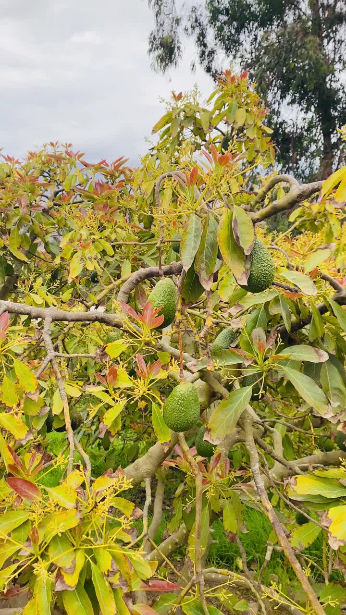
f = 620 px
ok so the green leaf @ (207, 252) or the reddish new growth leaf @ (145, 315), which is the big one
The green leaf
What is the longest dimension of the avocado @ (260, 269)?
94 millimeters
